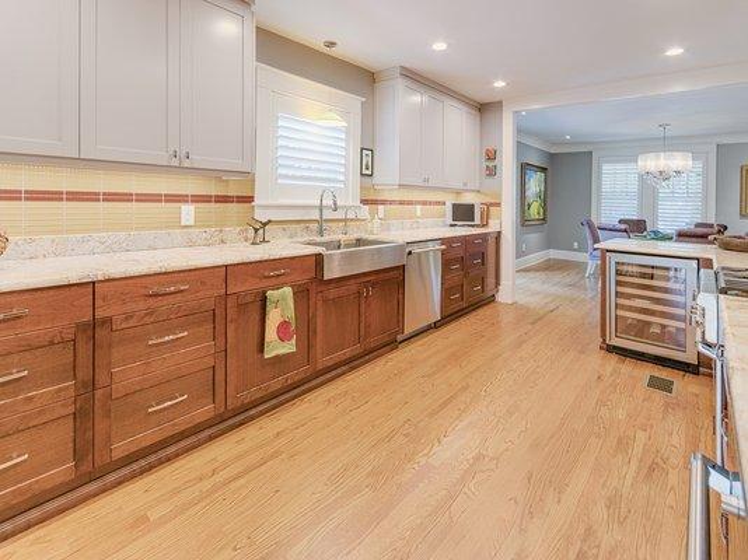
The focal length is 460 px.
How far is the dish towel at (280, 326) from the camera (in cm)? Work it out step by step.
Endpoints: (280, 288), (280, 355)
Actual size ~ 37.7 cm
Size in the image = 355 - 288 = 67 px
Depth = focal length * actual size / size in the image = 460 * 37.7 / 67 = 258.8 cm
